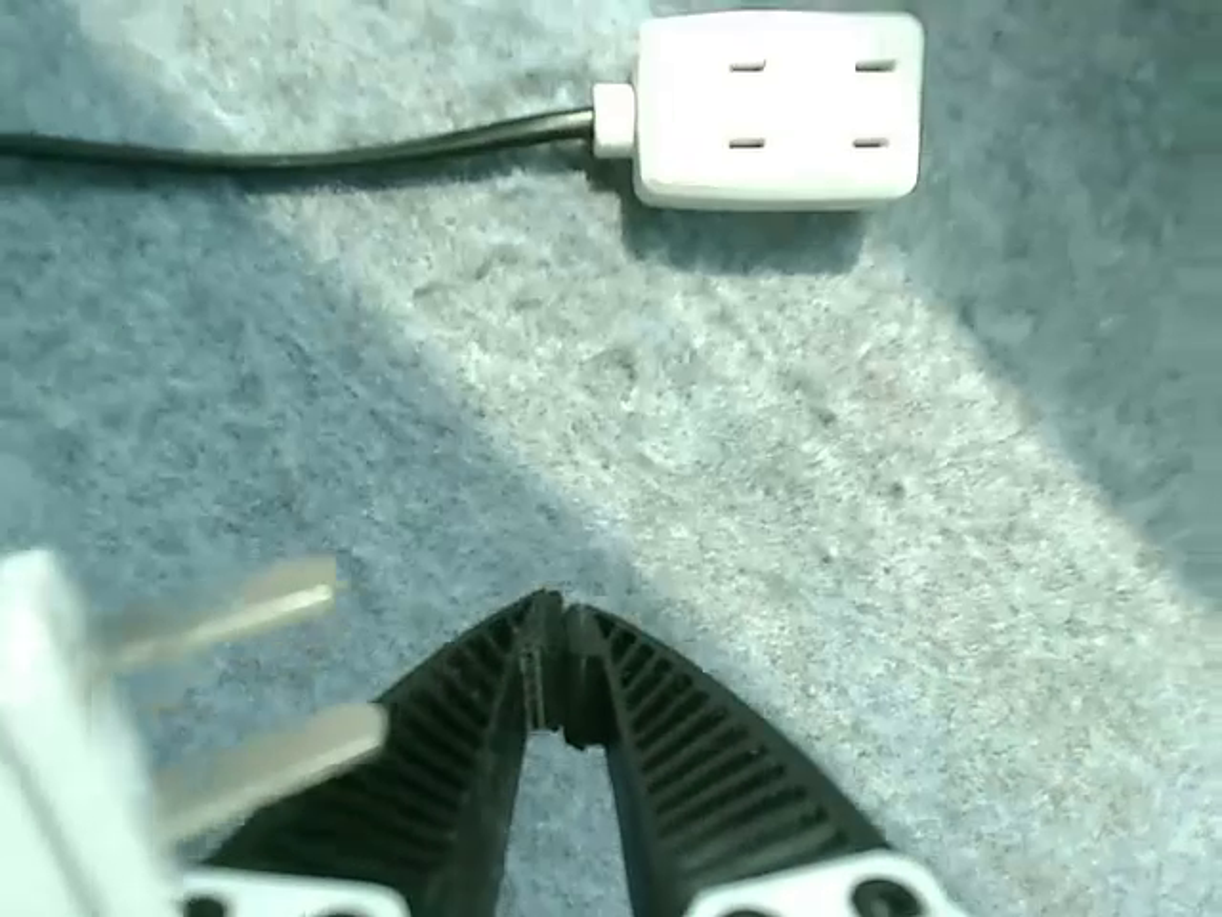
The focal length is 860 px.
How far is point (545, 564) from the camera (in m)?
0.177
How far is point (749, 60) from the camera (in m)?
0.147
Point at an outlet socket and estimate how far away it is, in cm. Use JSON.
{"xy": [779, 111], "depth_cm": 14.9}
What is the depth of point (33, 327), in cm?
15.6
